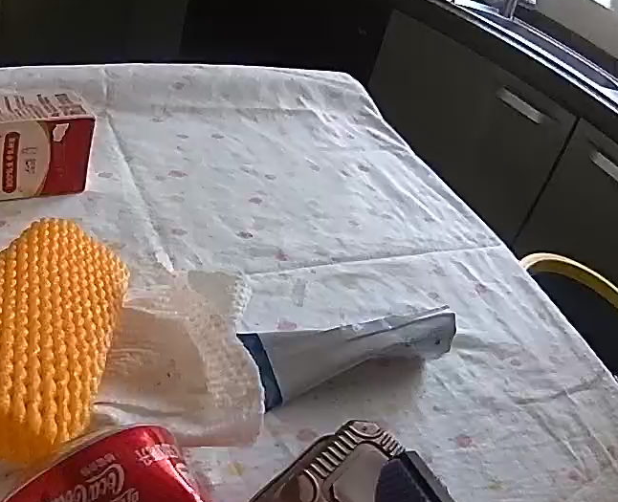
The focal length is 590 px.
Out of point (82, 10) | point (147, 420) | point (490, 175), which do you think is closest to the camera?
point (147, 420)

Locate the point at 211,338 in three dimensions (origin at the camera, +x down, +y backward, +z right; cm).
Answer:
(3.4, -22.8, -3.8)

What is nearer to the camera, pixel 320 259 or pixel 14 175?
pixel 14 175

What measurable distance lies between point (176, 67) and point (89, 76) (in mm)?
75

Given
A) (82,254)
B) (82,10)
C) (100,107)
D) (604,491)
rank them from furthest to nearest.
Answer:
(82,10)
(100,107)
(604,491)
(82,254)

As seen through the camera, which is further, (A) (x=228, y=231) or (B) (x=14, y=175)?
(A) (x=228, y=231)

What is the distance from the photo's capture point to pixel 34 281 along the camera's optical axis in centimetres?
20.7

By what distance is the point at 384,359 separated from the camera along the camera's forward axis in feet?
1.004

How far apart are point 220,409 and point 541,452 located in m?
0.194

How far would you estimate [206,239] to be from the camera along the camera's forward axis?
33.3 centimetres

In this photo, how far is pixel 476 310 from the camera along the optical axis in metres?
0.377

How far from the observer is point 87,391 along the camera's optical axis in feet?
0.570

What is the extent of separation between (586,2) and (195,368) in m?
1.434

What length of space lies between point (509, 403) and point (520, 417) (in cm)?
1.0

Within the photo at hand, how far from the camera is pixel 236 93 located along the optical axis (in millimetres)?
487

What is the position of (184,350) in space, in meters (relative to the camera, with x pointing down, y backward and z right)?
(0.041, -0.239, -0.051)

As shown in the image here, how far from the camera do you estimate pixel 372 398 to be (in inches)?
11.09

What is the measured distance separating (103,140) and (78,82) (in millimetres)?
59

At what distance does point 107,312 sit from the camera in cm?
22.3

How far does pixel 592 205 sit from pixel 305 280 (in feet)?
2.301

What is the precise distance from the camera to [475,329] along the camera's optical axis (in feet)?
1.184

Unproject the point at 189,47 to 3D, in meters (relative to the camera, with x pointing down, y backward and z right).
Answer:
(-0.530, -1.443, -0.282)
